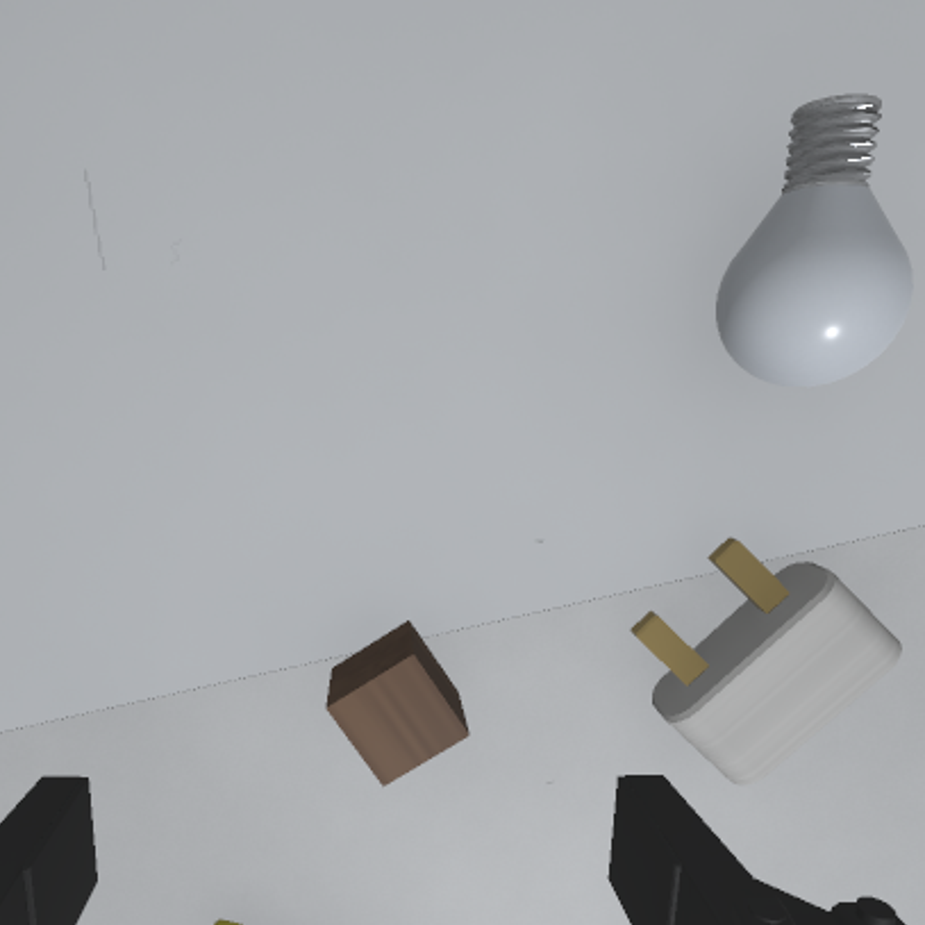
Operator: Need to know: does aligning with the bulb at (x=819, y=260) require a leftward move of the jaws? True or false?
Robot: false
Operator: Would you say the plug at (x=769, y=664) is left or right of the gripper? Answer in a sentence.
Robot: Aligning the TCP with the plug at (x=769, y=664) requires a shift to the right.
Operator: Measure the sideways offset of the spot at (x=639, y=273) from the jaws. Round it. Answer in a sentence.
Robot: The off-center distance of the spot at (x=639, y=273) from the gripper centerline is 6 centimetres to the right.
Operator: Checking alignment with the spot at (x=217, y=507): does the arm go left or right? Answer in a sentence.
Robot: The lateral correction needed for the spot at (x=217, y=507) is to the left.
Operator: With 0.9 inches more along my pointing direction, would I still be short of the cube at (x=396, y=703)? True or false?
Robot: false
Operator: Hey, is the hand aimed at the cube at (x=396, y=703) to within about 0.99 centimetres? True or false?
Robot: false
